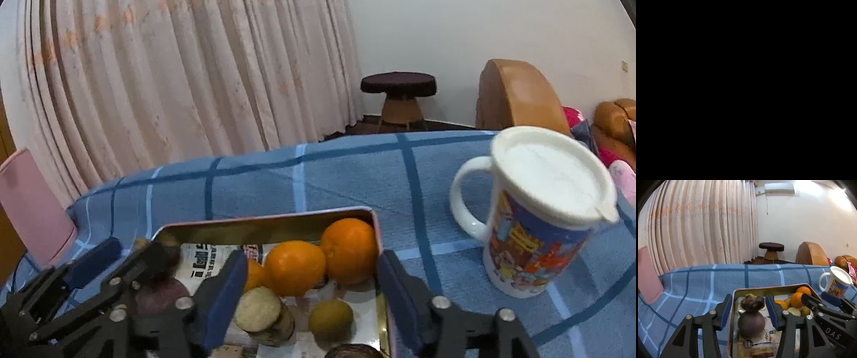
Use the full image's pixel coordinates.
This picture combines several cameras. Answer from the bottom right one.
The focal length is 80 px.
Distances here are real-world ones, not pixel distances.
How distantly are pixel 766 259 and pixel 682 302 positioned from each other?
199.3cm

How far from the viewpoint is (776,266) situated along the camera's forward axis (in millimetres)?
266

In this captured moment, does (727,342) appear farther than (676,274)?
No

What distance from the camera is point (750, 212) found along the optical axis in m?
1.70

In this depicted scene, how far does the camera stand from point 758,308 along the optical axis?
11.1 cm

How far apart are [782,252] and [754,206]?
5.056 ft

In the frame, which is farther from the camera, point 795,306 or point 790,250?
point 790,250

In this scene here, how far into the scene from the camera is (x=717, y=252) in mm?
1247

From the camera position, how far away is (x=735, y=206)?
123.0 centimetres

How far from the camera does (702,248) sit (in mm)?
1001

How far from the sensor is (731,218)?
1.30 metres

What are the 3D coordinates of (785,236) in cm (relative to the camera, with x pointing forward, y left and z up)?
(200.5, -104.2, 103.5)

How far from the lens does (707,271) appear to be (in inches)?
9.96

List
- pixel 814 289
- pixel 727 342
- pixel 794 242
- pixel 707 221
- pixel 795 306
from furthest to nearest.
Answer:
pixel 794 242, pixel 707 221, pixel 814 289, pixel 795 306, pixel 727 342

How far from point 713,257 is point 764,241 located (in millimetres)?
1695

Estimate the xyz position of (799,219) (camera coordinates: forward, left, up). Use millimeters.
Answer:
(1537, -1345, 1445)

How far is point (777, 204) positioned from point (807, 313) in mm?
2559
